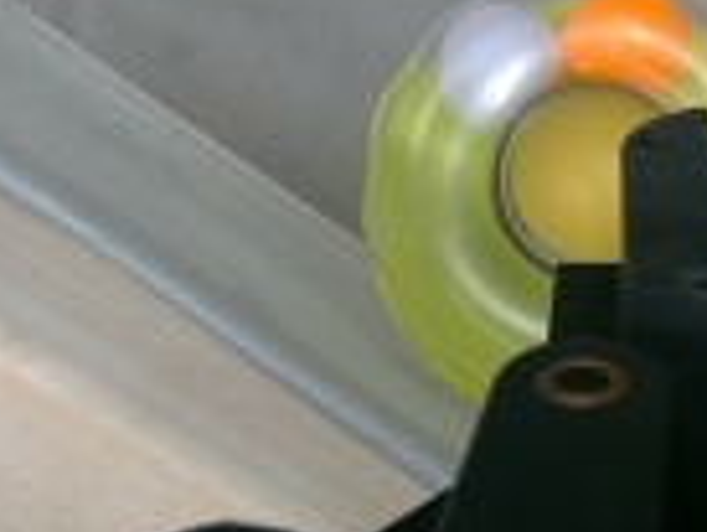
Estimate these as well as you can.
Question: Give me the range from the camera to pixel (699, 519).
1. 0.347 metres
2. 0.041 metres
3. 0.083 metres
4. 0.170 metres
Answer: 3.

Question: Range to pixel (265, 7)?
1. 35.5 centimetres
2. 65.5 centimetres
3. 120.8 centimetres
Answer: 1.

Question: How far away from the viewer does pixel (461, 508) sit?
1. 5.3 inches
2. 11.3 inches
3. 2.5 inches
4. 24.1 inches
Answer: 3.

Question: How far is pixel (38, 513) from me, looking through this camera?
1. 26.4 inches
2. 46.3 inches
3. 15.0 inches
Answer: 3.

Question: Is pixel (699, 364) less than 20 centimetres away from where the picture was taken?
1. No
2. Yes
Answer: 2.

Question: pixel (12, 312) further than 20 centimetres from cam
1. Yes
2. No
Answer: 1.

